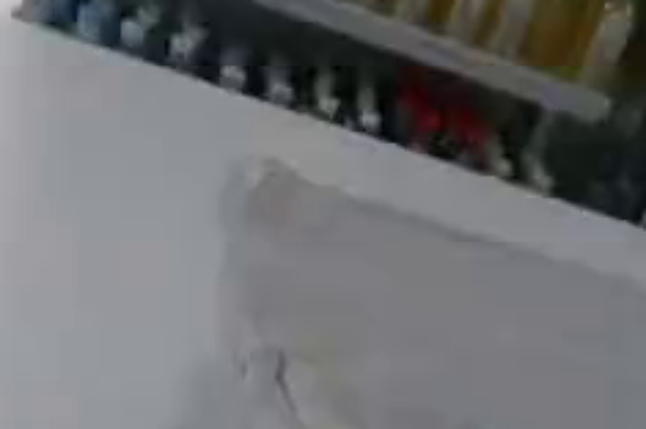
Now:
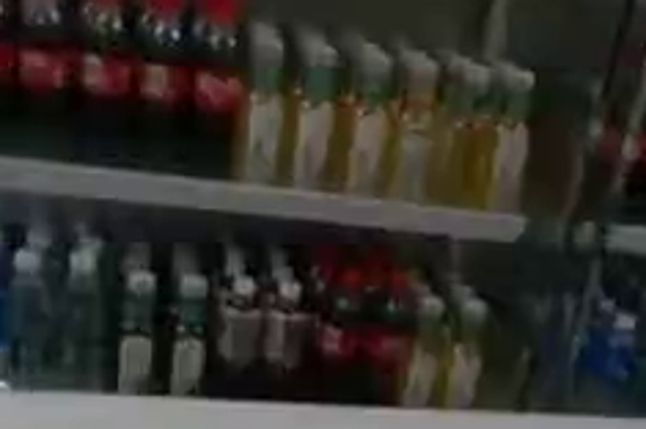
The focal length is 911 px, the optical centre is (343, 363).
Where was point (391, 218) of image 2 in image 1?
[482, 71]
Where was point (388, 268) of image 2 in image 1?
[469, 123]
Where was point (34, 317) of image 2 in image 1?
hidden
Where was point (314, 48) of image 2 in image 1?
out of view
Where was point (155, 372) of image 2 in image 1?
hidden
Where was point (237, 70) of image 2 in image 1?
out of view
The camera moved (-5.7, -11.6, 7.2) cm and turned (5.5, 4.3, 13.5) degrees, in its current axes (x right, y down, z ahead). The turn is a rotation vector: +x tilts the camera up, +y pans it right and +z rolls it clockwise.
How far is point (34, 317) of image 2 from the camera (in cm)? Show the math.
In image 1: hidden, so can't triangulate
Depth ≈ 123.5 cm
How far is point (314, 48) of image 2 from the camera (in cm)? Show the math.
In image 1: out of view, so can't triangulate
Depth ≈ 121.8 cm
